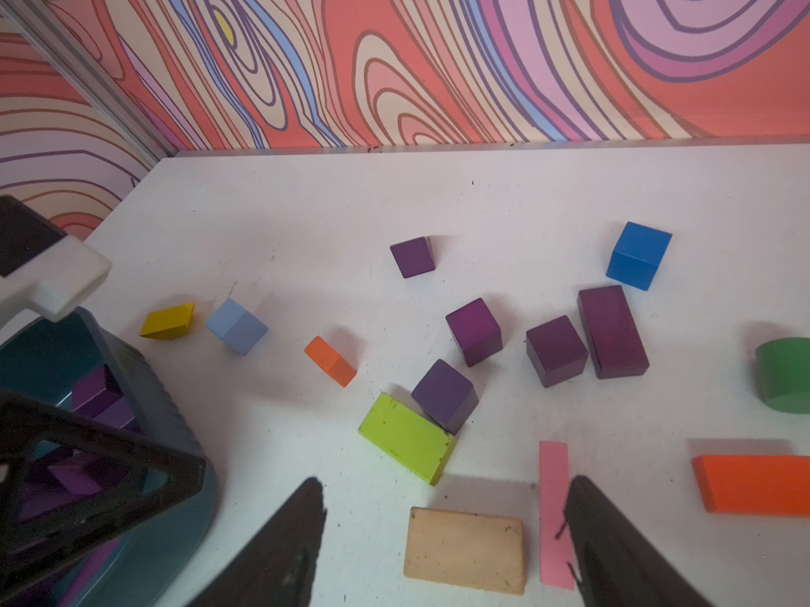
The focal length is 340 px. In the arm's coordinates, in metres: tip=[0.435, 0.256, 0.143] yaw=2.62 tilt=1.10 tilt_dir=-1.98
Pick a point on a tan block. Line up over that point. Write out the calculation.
Tan block: pixel (467, 550)
Going straight down, the gripper lands at: (484, 530)
Gap right in the image ≈ -0.010 m
Gap up in the image ≈ -0.008 m
Image right, in the arm's axes = (cos(yaw), sin(yaw)) = (cos(2.62), sin(2.62)) = (-0.867, 0.498)
Image up, in the arm's axes = (-sin(yaw), cos(yaw)) = (-0.498, -0.867)
Move = gap right · image right + gap up · image up = -0.010 · (-0.867, 0.498) + (-0.008) · (-0.498, -0.867) = (0.013, 0.002) m
New position = tip + move = (0.435, 0.256) + (0.013, 0.002) = (0.448, 0.258) m
Distance to move = √(0.013² + 0.002²) = 0.013 m
Already lined up (within 0.02 m)? 0.013 < 0.02, so yes
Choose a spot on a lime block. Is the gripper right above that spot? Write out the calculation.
Lime block: pixel (407, 437)
Going straight down, the gripper lands at: (484, 530)
Gap right in the image ≈ -0.050 m
Gap up in the image ≈ 0.049 m
Image right, in the arm's axes = (cos(yaw), sin(yaw)) = (cos(2.62), sin(2.62)) = (-0.867, 0.498)
Image up, in the arm's axes = (-sin(yaw), cos(yaw)) = (-0.498, -0.867)
Move = gap right · image right + gap up · image up = -0.050 · (-0.867, 0.498) + 0.049 · (-0.498, -0.867) = (0.019, -0.067) m
New position = tip + move = (0.435, 0.256) + (0.019, -0.067) = (0.454, 0.189) m
Distance to move = √(0.019² + (-0.067)²) = 0.070 m
Lined up (within 0.02 m)? 0.070 ≥ 0.02, so no
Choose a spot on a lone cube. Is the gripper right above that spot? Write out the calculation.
Lone cube: pixel (411, 256)
Going straight down, the gripper lands at: (484, 530)
Gap right in the image ≈ -0.052 m
Gap up in the image ≈ 0.187 m
Image right, in the arm's axes = (cos(yaw), sin(yaw)) = (cos(2.62), sin(2.62)) = (-0.867, 0.498)
Image up, in the arm's axes = (-sin(yaw), cos(yaw)) = (-0.498, -0.867)
Move = gap right · image right + gap up · image up = -0.052 · (-0.867, 0.498) + 0.187 · (-0.498, -0.867) = (-0.048, -0.188) m
New position = tip + move = (0.435, 0.256) + (-0.048, -0.188) = (0.387, 0.068) m
Distance to move = √((-0.048)² + (-0.188)²) = 0.194 m
Lined up (within 0.02 m)? 0.194 ≥ 0.02, so no
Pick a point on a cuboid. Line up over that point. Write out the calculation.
Cuboid: pixel (612, 331)
Going straight down, the gripper lands at: (484, 530)
Gap right in the image ≈ 0.091 m
Gap up in the image ≈ 0.107 m
Image right, in the arm's axes = (cos(yaw), sin(yaw)) = (cos(2.62), sin(2.62)) = (-0.867, 0.498)
Image up, in the arm's axes = (-sin(yaw), cos(yaw)) = (-0.498, -0.867)
Move = gap right · image right + gap up · image up = 0.091 · (-0.867, 0.498) + 0.107 · (-0.498, -0.867) = (-0.132, -0.047) m
New position = tip + move = (0.435, 0.256) + (-0.132, -0.047) = (0.303, 0.209) m
Distance to move = √((-0.132)² + (-0.047)²) = 0.140 m
Already lined up (within 0.02 m)? 0.140 ≥ 0.02, so no
